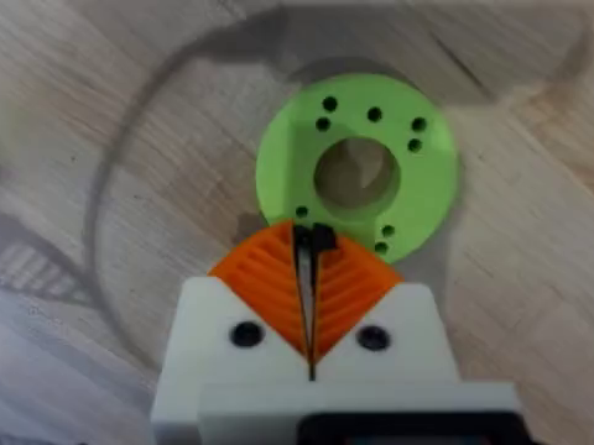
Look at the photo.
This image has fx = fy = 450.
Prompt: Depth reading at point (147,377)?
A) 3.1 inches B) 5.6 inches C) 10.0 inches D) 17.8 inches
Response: C

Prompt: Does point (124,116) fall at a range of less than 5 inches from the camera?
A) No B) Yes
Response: A

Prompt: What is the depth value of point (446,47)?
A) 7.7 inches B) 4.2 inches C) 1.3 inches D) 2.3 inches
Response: A

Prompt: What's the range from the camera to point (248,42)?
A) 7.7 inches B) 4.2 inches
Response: A

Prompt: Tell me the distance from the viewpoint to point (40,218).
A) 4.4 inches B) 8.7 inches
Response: B

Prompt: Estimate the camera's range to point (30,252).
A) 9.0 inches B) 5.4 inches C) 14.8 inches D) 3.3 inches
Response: A

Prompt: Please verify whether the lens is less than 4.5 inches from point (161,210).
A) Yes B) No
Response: B

